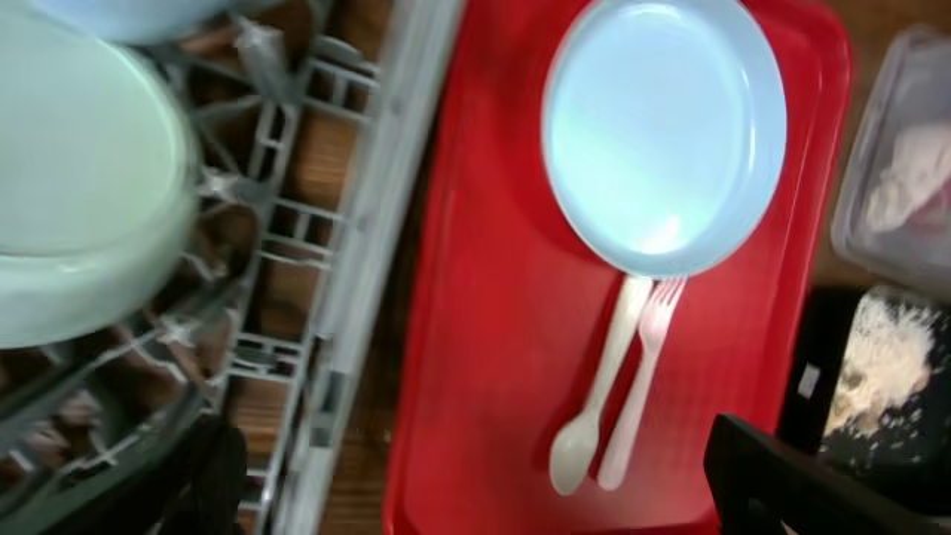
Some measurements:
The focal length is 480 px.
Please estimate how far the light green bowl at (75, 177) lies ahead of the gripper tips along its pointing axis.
approx. 7.1 centimetres
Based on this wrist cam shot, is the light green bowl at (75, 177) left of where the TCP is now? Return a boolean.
true
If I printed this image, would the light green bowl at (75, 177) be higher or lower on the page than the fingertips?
higher
